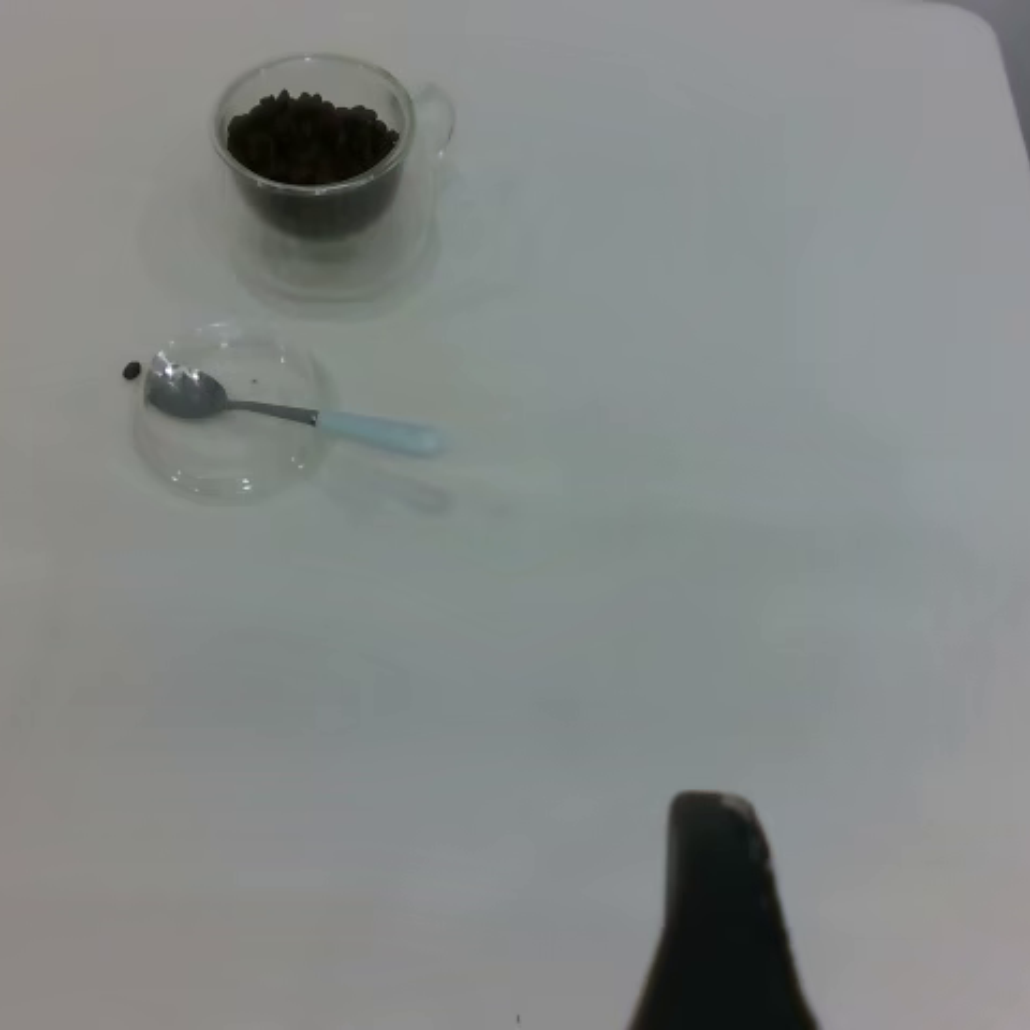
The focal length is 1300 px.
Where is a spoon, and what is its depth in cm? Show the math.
Position in the image: (183, 391)
Edge pixels: (146, 383), (436, 454)
Span in the image = √((436 − 146)² + (454 − 383)²) = 299 px
True span ≈ 12.9 cm
Distance = focal length × true span ÷ span in the image = 1300 × 12.9 ÷ 299 = 56.1 cm
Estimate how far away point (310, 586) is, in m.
0.53
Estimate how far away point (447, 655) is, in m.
0.51
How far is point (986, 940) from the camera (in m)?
0.46
